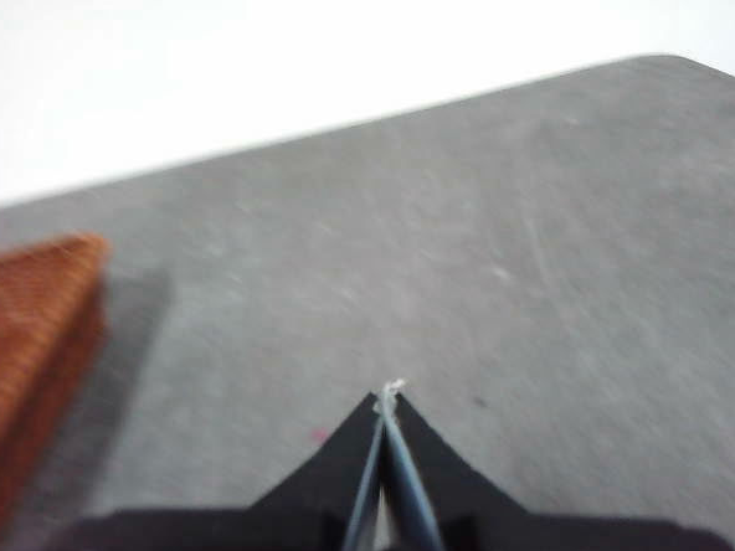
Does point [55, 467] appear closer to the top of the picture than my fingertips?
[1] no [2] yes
[1] no
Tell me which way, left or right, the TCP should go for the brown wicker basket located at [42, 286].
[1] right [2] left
[2] left
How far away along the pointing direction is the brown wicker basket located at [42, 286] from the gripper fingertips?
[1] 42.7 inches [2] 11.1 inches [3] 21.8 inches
[2] 11.1 inches
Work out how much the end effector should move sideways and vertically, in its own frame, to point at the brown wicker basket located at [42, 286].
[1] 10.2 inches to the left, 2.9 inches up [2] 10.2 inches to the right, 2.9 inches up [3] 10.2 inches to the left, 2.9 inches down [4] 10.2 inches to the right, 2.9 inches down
[3] 10.2 inches to the left, 2.9 inches down
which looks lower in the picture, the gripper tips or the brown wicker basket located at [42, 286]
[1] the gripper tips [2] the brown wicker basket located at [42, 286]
[1] the gripper tips
